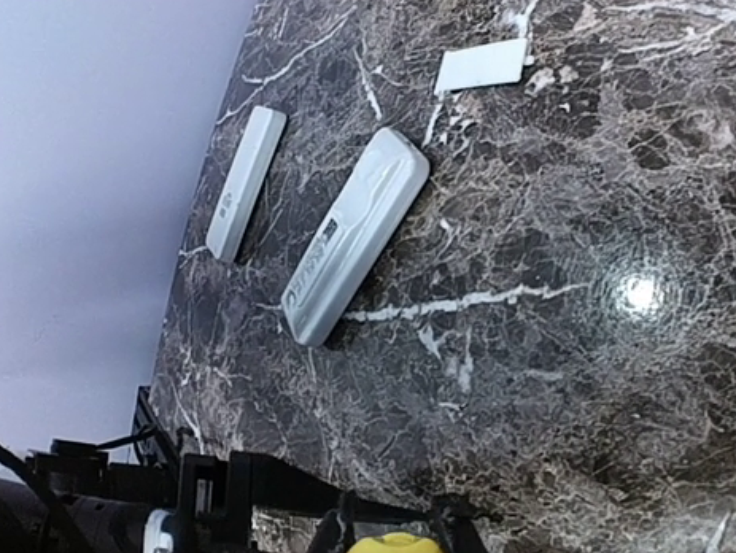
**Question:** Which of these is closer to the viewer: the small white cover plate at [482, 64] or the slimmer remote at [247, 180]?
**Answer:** Looks like the small white cover plate.

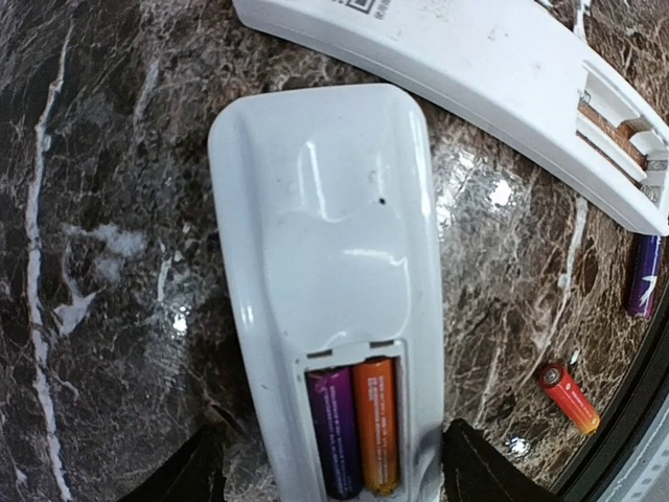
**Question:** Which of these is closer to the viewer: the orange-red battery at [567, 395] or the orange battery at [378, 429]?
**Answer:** Looks like the orange battery.

